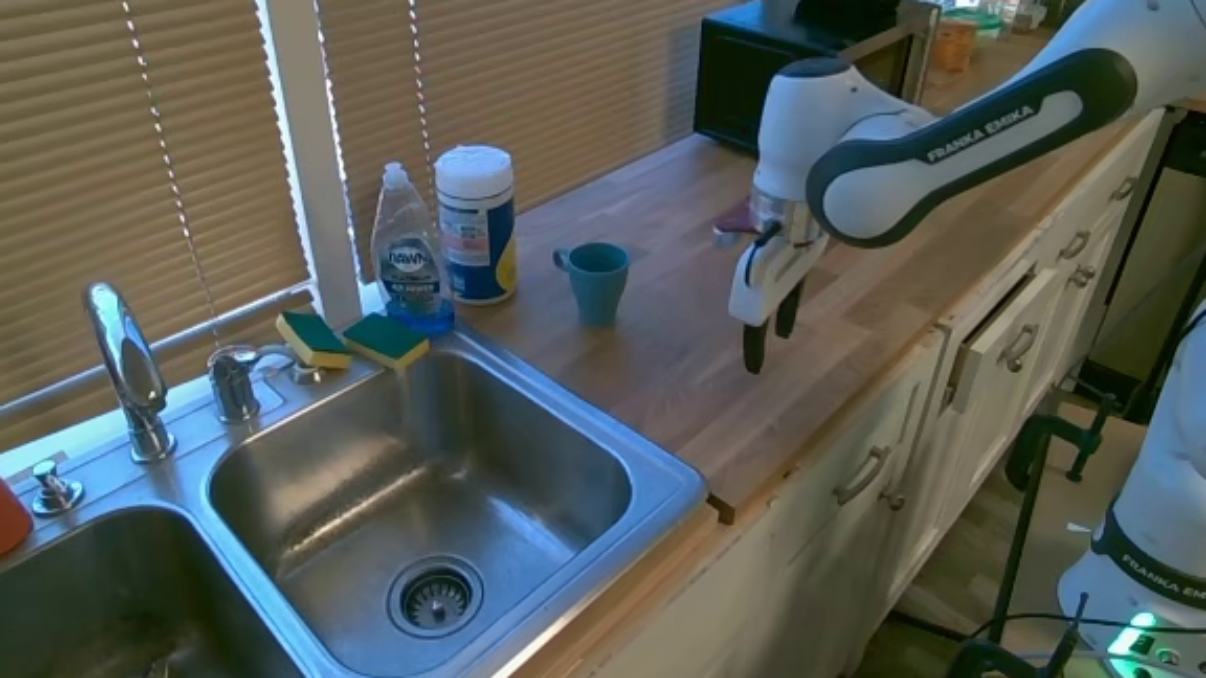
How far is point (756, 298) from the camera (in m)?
0.854
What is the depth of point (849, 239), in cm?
75.0
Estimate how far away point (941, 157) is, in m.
0.686
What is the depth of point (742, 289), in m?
0.861
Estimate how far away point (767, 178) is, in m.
0.860
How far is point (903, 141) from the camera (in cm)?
70.2
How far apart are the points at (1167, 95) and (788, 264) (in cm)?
36.2
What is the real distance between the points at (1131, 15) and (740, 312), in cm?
41.5
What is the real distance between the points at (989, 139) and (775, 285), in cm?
27.1
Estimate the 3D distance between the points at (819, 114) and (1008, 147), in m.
0.178
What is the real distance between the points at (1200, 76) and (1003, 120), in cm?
13.6
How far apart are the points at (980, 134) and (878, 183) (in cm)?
8.5
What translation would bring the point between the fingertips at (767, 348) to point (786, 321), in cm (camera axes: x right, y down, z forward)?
2.7, -3.1, 1.7
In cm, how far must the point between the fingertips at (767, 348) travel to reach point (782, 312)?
4.9
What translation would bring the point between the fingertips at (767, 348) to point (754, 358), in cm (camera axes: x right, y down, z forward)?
-2.6, 0.6, -4.5
